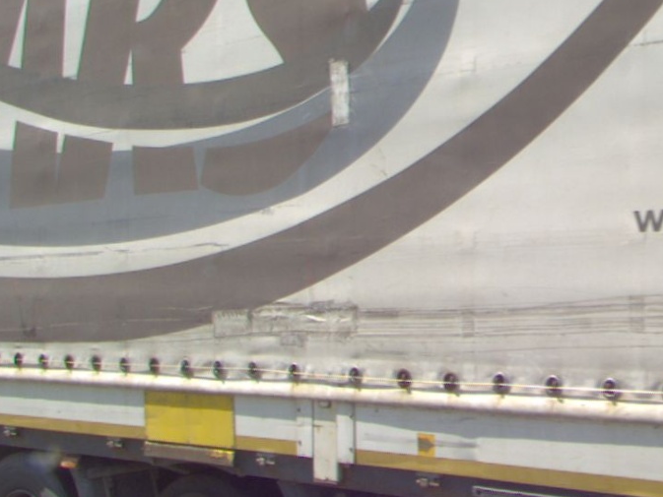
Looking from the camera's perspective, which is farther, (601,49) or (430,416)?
(430,416)

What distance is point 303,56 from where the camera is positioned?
3712mm

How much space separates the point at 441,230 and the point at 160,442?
1680 mm

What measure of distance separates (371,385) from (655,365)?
3.50 feet

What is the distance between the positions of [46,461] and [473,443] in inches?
116

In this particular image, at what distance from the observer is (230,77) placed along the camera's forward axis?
3.94 meters

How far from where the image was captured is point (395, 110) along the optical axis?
3359 mm

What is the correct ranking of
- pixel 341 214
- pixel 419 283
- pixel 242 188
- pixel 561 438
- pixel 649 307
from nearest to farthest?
pixel 649 307 < pixel 561 438 < pixel 419 283 < pixel 341 214 < pixel 242 188

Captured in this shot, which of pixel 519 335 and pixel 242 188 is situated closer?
pixel 519 335

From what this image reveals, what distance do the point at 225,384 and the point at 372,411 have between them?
749mm

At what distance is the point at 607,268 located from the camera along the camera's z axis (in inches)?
110

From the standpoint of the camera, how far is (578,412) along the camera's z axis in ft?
9.25

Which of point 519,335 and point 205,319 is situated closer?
point 519,335

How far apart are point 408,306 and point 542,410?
2.04 feet

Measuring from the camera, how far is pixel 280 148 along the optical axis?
3772 millimetres

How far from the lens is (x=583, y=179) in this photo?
113 inches

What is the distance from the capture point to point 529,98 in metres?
3.01

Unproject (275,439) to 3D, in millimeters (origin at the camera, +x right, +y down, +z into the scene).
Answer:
(-204, 693, 3727)

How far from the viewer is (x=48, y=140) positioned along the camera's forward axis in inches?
190

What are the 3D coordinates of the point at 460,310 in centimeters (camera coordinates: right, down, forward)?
(42, 19, 316)

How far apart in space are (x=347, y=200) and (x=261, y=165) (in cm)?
48

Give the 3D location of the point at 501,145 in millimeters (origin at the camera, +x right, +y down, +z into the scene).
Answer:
(543, -320, 3078)

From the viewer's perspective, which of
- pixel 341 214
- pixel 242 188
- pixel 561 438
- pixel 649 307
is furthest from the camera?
pixel 242 188
